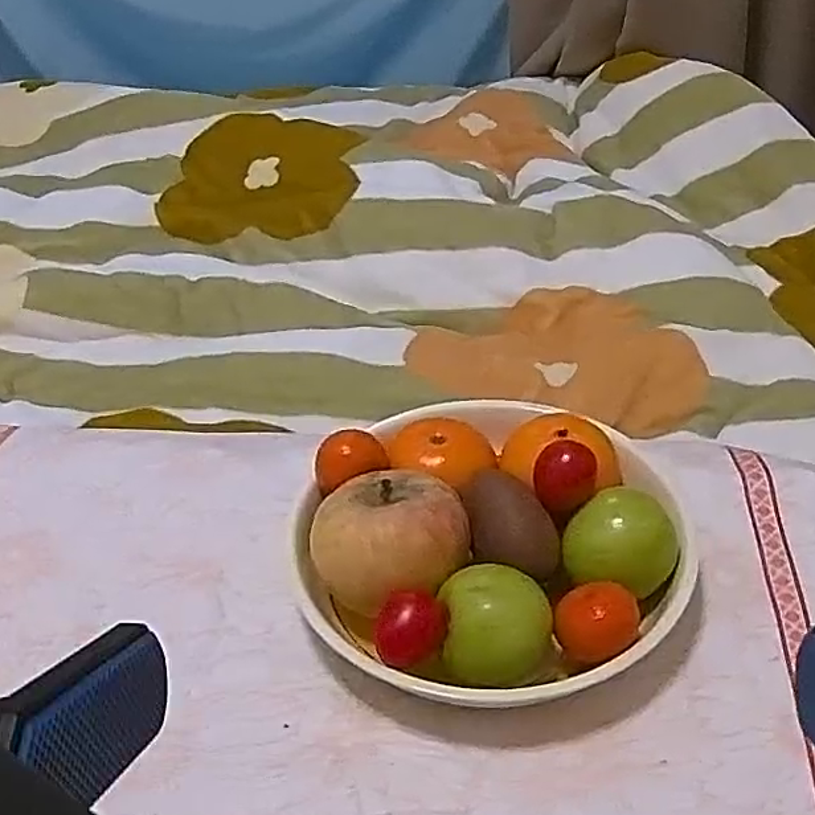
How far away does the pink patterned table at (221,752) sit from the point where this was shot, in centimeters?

Maybe 41.1 cm.

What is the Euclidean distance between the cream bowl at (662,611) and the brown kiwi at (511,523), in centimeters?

Close to 8.2 cm.

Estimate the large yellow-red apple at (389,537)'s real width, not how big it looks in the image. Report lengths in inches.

2.9 in

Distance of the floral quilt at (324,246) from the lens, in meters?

I'd say 1.051 m.

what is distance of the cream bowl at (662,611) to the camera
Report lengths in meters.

I'd estimate 0.446 m.

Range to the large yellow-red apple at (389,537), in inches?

Approximately 16.9 in.

